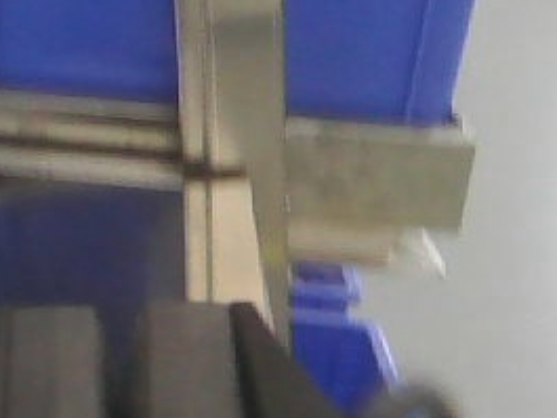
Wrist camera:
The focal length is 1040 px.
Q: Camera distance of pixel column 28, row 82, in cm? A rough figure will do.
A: 67cm
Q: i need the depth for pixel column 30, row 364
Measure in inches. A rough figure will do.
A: 4in
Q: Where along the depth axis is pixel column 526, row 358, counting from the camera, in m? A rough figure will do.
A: 1.79m
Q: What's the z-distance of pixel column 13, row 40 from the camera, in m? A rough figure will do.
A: 0.66m
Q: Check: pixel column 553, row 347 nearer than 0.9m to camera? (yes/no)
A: no
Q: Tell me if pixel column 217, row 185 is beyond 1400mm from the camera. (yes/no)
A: no
